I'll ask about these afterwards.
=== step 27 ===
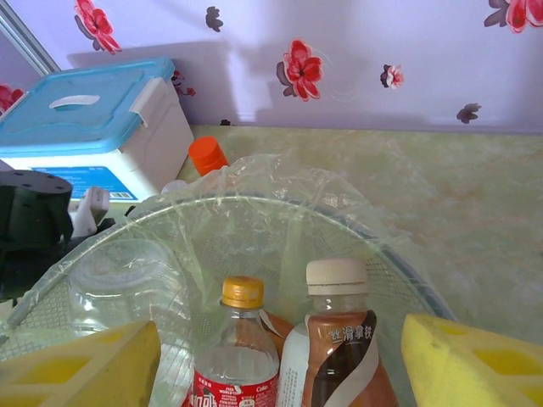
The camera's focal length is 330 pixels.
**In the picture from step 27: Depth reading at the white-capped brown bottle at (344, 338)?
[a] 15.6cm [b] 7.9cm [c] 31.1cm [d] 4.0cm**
a

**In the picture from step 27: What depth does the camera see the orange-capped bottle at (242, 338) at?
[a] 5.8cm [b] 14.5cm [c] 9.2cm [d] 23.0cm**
d

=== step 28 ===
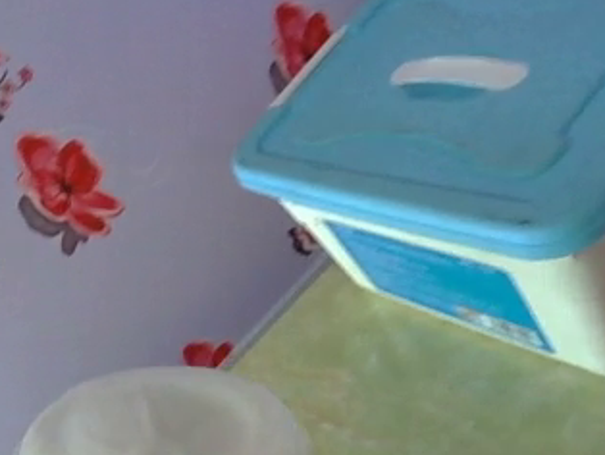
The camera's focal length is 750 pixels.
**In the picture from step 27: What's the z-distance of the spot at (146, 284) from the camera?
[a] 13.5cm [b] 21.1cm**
b

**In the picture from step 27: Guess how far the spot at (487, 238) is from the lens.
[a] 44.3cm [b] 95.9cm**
a

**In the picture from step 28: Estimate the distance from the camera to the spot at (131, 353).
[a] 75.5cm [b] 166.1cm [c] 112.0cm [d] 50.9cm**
a

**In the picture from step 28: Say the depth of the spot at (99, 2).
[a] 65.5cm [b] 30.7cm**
a

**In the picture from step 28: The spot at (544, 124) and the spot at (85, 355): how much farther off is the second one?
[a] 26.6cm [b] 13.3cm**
a

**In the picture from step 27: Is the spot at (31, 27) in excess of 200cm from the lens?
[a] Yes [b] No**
b

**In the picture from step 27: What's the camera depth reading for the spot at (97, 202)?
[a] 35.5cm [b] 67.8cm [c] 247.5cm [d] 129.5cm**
a

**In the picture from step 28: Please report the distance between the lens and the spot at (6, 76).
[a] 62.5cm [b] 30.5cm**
a

